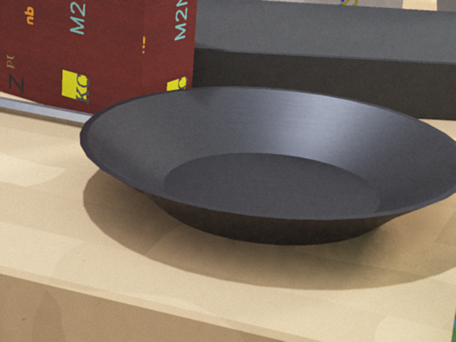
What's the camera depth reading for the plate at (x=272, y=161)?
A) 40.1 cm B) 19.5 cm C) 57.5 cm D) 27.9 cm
C)
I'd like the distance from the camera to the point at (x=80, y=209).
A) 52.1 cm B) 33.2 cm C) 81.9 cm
A)
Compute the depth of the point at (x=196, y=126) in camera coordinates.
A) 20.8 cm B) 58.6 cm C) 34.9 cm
B)
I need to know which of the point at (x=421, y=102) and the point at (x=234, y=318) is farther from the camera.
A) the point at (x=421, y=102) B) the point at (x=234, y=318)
A)
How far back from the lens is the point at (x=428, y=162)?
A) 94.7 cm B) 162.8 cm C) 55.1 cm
C)
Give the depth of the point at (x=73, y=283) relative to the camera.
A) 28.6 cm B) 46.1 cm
B)
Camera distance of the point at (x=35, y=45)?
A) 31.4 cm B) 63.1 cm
B)
